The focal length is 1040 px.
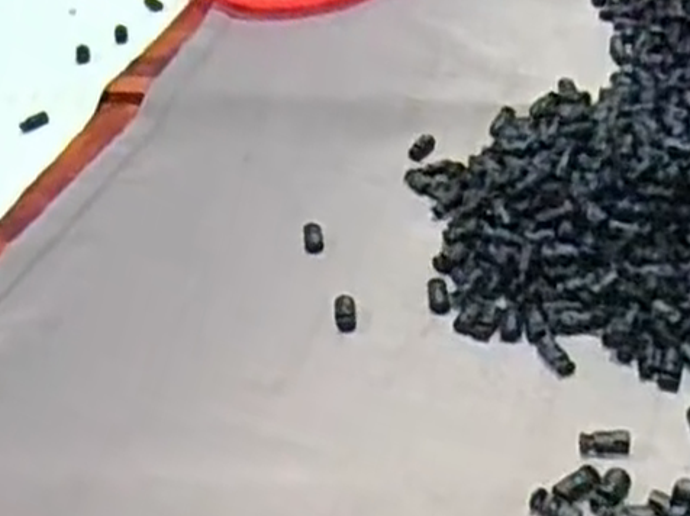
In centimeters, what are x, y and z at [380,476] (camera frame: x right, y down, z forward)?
(2.0, 12.3, 58.6)

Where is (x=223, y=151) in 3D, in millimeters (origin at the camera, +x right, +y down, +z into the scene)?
(-101, -89, 871)

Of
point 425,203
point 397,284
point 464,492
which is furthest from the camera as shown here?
point 425,203

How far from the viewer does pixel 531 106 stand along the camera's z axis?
86.1 cm

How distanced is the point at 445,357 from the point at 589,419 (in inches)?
4.03

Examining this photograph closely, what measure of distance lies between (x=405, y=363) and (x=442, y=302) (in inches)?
2.28

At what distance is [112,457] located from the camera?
609 millimetres

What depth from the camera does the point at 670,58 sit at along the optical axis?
882 mm

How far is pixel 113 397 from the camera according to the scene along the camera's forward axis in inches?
25.52

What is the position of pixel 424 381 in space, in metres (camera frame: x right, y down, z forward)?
(0.049, 0.076, 0.640)

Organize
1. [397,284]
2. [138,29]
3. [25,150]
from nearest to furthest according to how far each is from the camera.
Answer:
[397,284], [25,150], [138,29]

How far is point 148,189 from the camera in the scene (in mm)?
837

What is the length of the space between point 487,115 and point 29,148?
40.1cm

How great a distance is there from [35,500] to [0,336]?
152mm

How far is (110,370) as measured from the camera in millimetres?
669

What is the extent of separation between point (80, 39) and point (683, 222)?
663 millimetres

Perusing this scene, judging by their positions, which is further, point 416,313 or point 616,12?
point 616,12

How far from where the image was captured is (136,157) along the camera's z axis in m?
0.886

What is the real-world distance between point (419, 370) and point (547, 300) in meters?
0.096

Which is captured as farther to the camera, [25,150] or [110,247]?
[25,150]

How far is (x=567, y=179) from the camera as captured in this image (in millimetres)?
733

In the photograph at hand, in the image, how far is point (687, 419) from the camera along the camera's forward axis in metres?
0.585

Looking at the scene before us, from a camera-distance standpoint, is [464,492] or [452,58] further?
[452,58]
